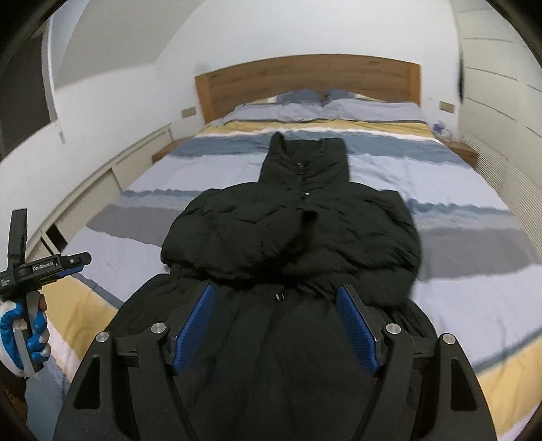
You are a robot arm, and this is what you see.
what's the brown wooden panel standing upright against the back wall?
It's the headboard of the bed.
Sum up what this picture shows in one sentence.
A bedroom with black clothing laid out on a striped bed, with a robot gripper in the foreground and part of another one at the left edge.
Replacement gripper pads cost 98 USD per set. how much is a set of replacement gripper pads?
A set costs 98 USD.
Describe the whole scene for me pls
A bed with striped bedding in white, grey and yellow fills most of a white-walled room, and black clothing is spread over it. Two dark gripper fingers with blue parts reach in from the bottom, and part of another black gripper shows at the left edge. Light comes through the blinds on the right.
camera to the point at (x=355, y=254) longer than camera to the point at (x=271, y=178)? True or false?
false
whats closer to the camera the point near (x=298, y=244) or the wooden headboard near (x=305, y=81)
the point near (x=298, y=244)
